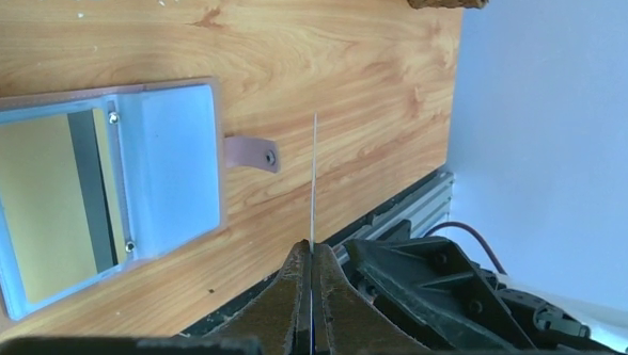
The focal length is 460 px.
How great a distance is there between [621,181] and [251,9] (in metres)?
0.617

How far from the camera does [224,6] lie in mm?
295

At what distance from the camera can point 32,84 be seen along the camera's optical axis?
207 millimetres

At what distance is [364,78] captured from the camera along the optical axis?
46.8 centimetres

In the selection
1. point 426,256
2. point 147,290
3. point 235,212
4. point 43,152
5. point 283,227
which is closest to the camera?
point 43,152

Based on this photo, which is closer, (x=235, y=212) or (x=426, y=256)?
(x=426, y=256)

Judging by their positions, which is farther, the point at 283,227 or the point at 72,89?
the point at 283,227

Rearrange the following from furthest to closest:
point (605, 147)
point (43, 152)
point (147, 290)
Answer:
1. point (605, 147)
2. point (147, 290)
3. point (43, 152)

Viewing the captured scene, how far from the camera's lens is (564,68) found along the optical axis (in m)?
0.672

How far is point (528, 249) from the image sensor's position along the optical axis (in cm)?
76.9

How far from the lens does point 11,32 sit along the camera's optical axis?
0.644 feet

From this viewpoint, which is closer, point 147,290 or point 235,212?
point 147,290

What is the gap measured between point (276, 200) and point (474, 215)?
531 millimetres

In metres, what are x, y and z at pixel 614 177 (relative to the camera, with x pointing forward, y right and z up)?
(0.671, 0.442, 0.000)

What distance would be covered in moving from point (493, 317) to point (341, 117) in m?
0.266

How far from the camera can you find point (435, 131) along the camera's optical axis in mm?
679

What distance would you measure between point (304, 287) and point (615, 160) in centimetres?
71.6

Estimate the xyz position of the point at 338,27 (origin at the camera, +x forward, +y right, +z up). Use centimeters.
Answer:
(40.9, 2.1, 13.1)

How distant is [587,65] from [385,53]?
0.353 metres

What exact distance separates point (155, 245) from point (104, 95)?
0.297 feet

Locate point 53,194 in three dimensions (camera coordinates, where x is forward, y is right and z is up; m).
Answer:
(0.215, -0.122, -0.008)

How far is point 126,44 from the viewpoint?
0.794 feet

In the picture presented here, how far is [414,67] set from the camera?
570 millimetres
